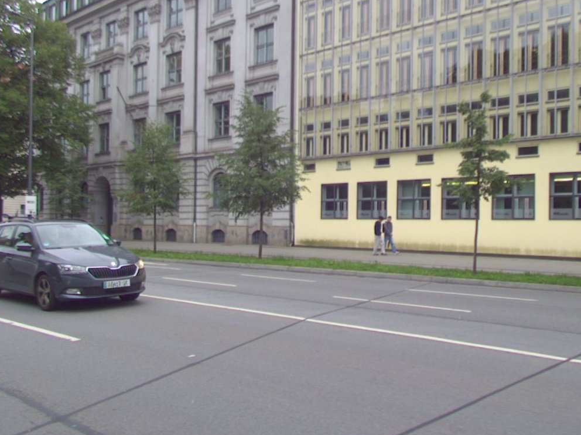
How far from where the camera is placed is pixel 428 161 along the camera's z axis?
27.9m

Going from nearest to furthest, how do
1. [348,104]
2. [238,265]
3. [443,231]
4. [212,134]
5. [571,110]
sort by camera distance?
[238,265] → [571,110] → [443,231] → [348,104] → [212,134]

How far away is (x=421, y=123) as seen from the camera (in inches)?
1098

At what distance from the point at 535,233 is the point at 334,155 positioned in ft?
38.1

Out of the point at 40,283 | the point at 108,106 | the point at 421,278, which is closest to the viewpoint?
the point at 40,283

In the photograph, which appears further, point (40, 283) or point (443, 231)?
point (443, 231)

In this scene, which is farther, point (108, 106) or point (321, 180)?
point (108, 106)

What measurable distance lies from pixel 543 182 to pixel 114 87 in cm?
3407

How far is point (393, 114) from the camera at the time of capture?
29.3 metres

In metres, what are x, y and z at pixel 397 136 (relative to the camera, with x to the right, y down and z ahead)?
(5.41, -3.97, 29.29)

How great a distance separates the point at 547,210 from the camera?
24.1 metres

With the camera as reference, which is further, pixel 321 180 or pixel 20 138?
pixel 20 138

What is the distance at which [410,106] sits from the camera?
92.7 feet

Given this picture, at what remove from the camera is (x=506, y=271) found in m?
17.2

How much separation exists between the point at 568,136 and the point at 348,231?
39.0ft

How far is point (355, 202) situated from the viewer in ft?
101

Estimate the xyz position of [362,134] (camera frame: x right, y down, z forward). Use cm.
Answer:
(381, -430, 3074)

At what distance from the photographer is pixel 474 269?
1746cm

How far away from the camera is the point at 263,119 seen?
24090 mm

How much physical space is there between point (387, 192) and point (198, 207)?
43.0 feet

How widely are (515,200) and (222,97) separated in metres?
20.9

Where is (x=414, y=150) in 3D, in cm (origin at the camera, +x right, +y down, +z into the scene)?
(611, -319, 2842)

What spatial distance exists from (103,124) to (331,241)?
2687 cm
